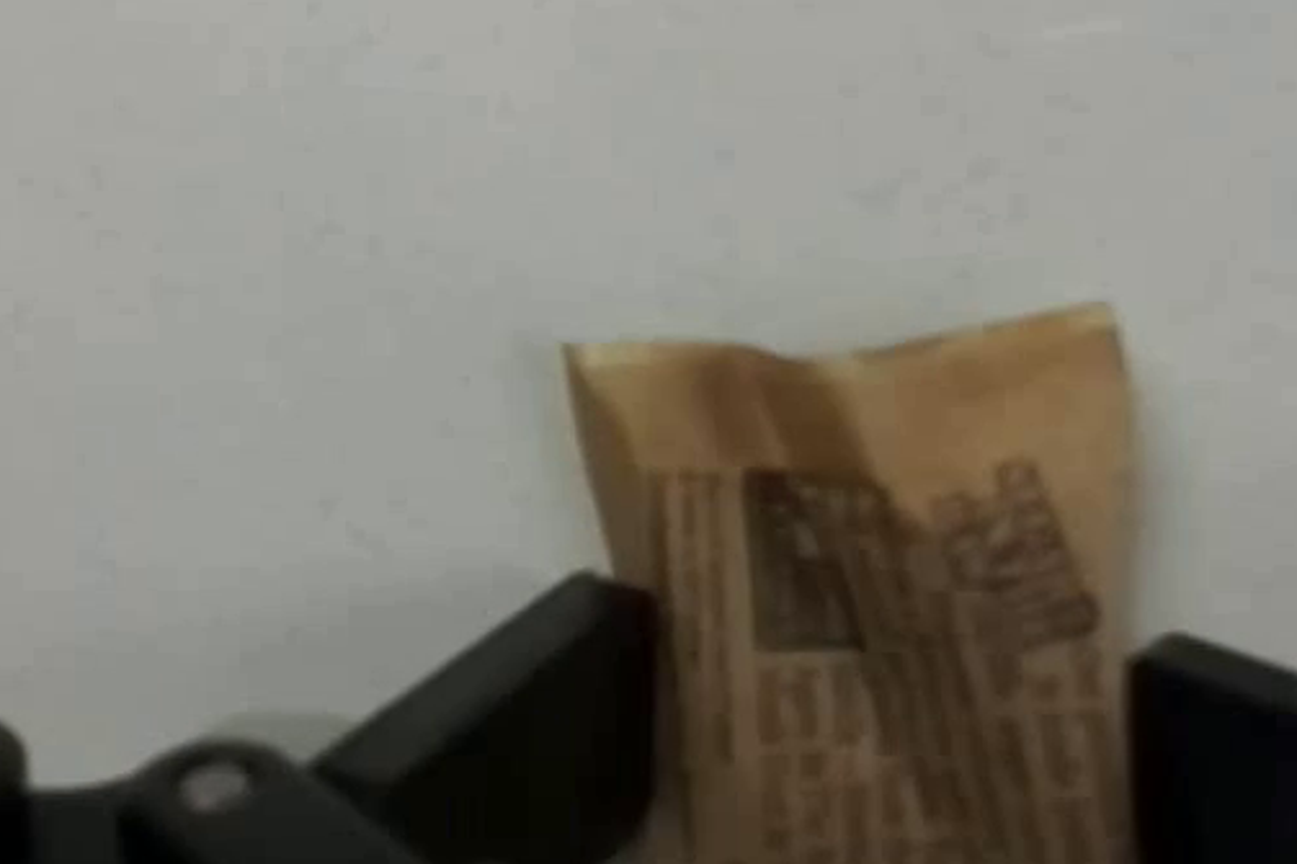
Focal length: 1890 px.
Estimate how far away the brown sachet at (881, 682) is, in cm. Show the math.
Actual span: about 3.4 cm
Edge pixels: (663, 699), (1116, 664)
Apparent span = sqrt((1116 - 663)^2 + (699 - 664)^2) = 454 px
Depth = focal length * actual span / apparent span = 1890 * 3.4 / 454 = 14.2 cm
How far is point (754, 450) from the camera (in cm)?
14.5
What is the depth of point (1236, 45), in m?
0.137
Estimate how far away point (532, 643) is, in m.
0.134
